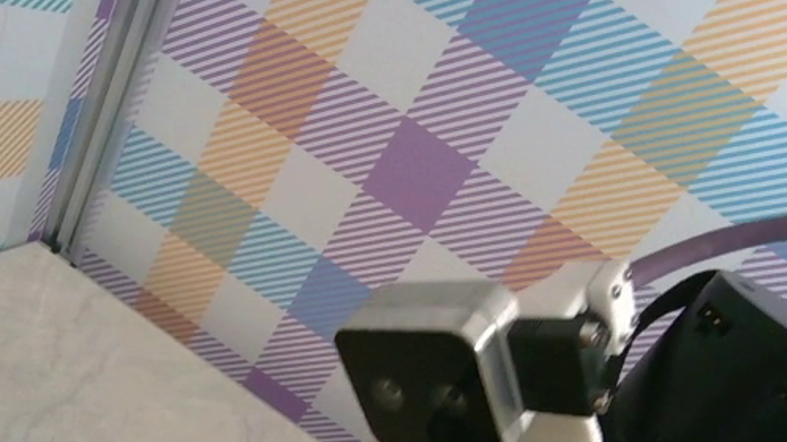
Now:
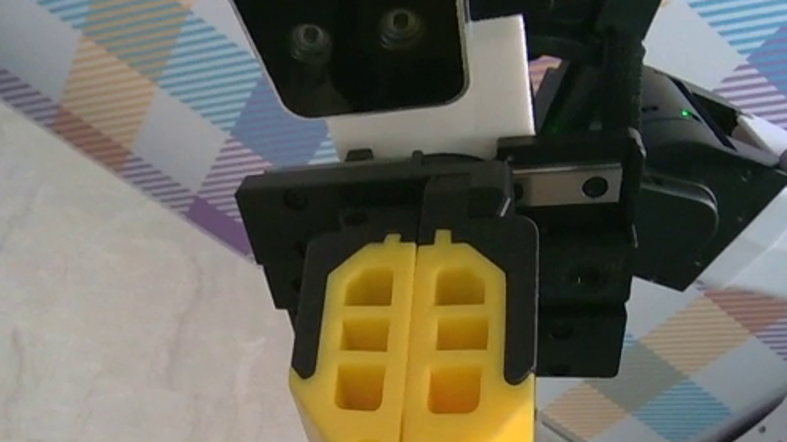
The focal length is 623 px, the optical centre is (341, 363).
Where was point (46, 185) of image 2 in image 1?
[120, 350]
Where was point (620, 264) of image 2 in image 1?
moved
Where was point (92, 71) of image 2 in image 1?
[173, 260]
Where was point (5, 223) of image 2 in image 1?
[79, 379]
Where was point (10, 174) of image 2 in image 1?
[90, 339]
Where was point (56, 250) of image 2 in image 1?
[119, 404]
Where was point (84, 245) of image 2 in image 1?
[145, 402]
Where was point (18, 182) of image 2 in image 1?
[96, 346]
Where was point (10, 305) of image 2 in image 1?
out of view
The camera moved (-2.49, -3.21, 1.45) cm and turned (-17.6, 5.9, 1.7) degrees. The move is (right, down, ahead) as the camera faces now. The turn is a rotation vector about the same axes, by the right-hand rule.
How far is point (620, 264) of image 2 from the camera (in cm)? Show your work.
Same point in image 1: it moved, so can't triangulate
Depth ≈ 16.0 cm
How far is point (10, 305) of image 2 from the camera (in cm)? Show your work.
Same point in image 1: out of view, so can't triangulate
Depth ≈ 49.0 cm
